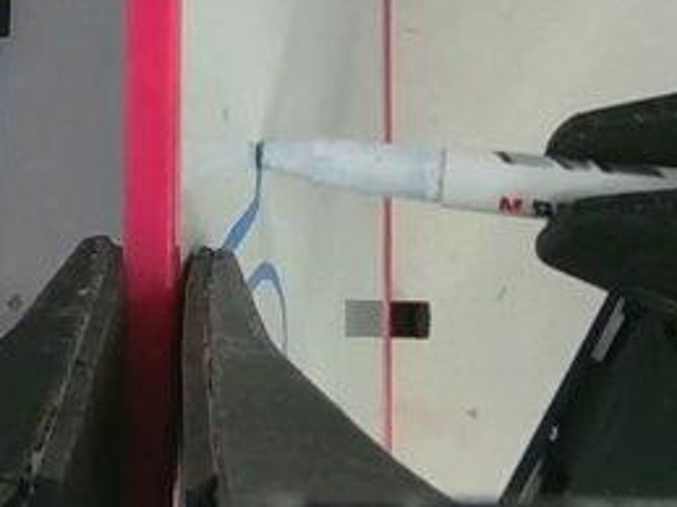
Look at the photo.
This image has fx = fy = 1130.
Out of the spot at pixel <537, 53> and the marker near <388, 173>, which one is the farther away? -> The spot at pixel <537, 53> is deeper.
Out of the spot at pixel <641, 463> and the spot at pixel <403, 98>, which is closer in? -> The spot at pixel <403, 98>, by the look of it.
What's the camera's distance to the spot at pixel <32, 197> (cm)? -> Approximately 33.0 centimeters.
